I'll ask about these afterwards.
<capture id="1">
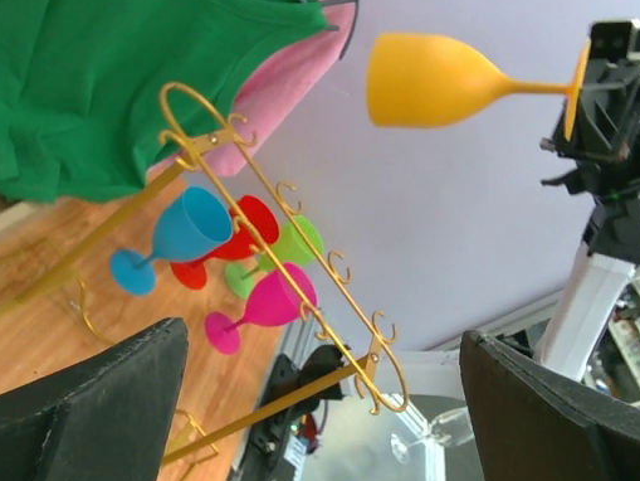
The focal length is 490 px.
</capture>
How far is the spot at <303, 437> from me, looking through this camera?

0.818 m

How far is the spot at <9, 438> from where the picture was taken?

0.065 m

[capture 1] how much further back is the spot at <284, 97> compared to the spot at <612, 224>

0.129 m

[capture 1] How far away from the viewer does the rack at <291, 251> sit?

0.811 m

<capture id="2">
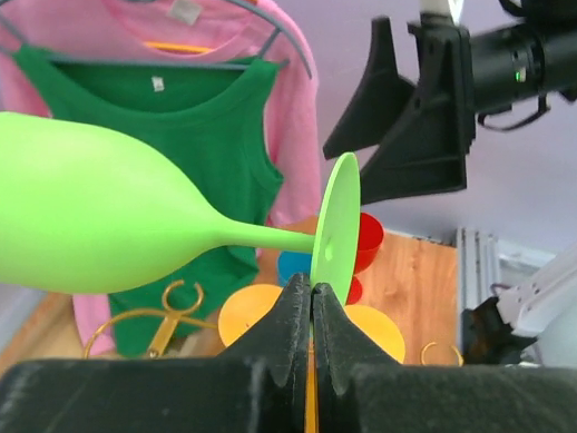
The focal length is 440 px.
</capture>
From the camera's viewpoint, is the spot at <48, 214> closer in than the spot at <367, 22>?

yes

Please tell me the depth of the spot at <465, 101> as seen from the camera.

0.263 m

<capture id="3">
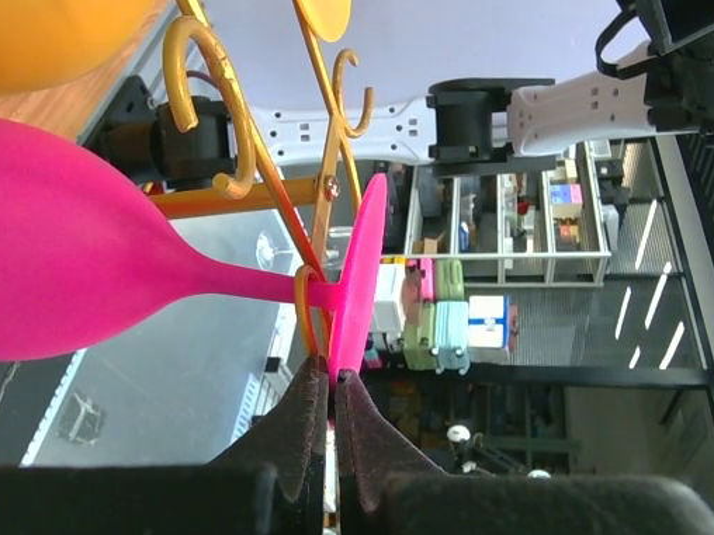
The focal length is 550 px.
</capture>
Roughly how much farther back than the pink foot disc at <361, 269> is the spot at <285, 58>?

0.666 m

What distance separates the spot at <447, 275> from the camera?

3.993 m

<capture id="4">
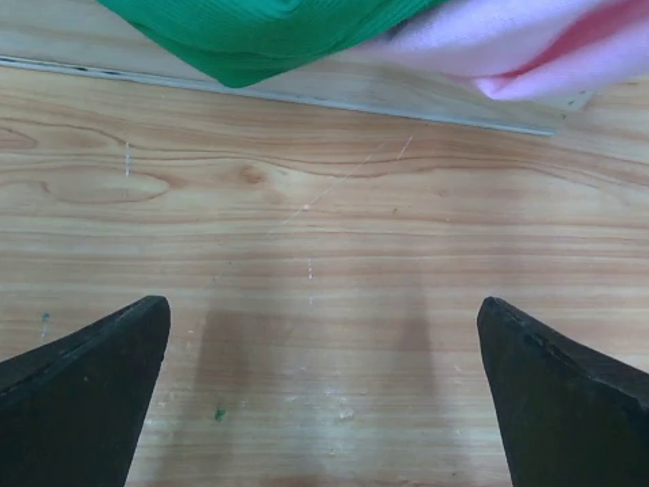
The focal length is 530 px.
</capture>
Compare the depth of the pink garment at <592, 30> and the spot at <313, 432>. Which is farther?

the spot at <313, 432>

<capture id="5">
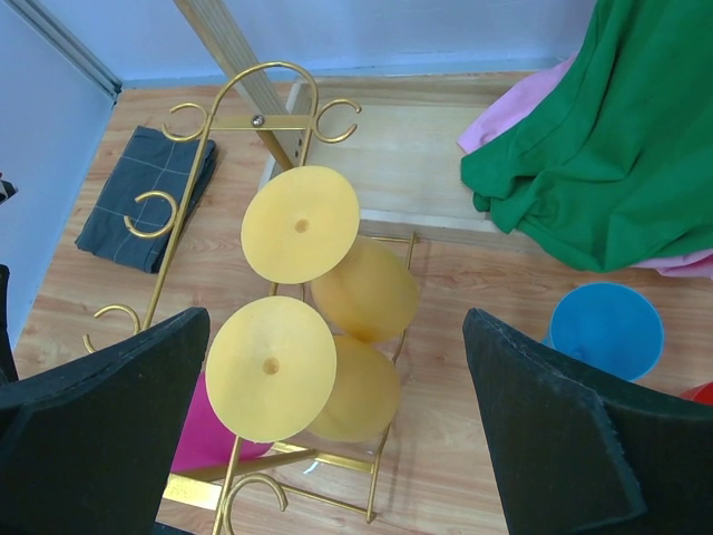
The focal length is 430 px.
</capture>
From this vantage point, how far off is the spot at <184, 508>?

0.548 m

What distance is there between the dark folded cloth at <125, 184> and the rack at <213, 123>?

0.508 m

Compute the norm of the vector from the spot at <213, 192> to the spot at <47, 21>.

0.444 m

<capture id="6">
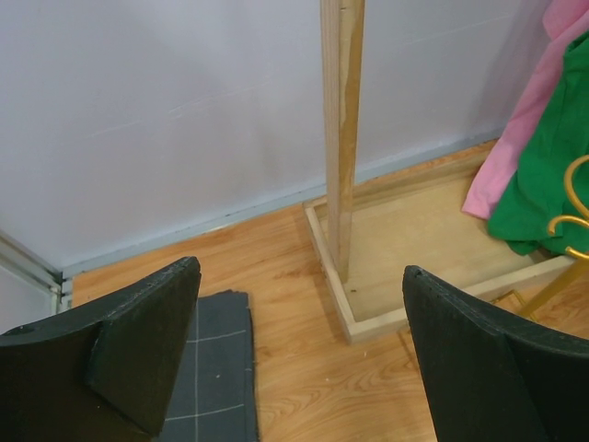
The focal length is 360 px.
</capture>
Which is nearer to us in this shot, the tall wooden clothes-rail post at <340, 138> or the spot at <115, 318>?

the spot at <115, 318>

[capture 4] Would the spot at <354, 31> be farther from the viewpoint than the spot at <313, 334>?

no

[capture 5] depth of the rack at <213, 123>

0.306 m

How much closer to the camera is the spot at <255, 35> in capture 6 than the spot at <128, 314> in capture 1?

0.218 m

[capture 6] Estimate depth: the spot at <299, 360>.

0.515 m

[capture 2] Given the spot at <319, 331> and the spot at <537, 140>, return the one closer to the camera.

the spot at <319, 331>

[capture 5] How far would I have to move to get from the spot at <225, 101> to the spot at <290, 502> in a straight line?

0.659 m

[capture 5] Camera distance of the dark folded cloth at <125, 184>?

0.726 m

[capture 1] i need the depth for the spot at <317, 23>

0.589 m

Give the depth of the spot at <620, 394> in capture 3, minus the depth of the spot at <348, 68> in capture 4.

3.910 m

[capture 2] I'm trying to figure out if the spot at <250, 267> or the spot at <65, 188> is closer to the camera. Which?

the spot at <65, 188>

